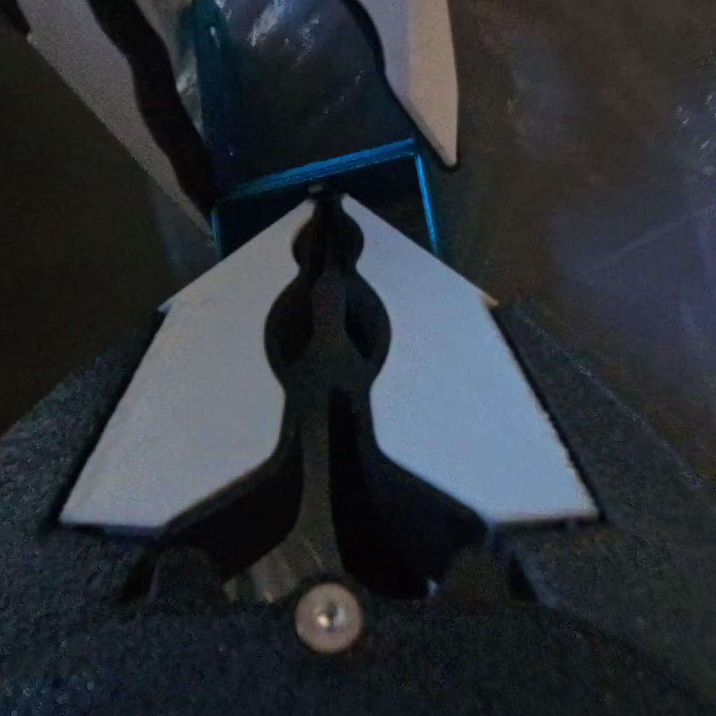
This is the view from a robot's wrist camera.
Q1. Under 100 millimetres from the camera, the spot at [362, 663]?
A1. Yes.

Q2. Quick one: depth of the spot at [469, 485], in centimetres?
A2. 7.1 centimetres.

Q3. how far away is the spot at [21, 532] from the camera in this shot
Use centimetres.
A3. 6.6 centimetres.

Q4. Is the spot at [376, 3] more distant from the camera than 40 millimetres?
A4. Yes.

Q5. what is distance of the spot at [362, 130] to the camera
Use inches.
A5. 6.1 inches.

